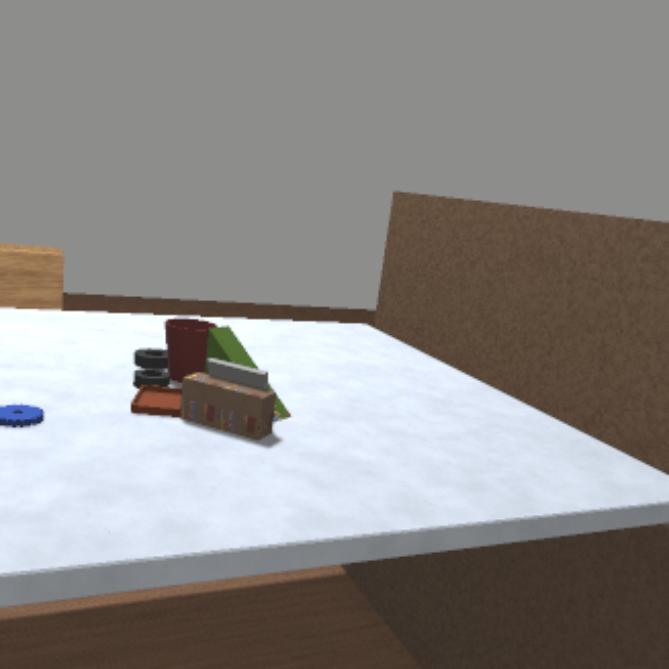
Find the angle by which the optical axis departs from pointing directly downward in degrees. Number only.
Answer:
78
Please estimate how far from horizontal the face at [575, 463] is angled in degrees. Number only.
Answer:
0
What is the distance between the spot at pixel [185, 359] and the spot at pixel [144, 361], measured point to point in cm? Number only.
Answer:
10
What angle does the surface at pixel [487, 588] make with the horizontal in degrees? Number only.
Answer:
90
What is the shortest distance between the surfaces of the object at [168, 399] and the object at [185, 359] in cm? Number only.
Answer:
6
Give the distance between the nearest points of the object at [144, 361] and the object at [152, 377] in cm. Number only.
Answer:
6
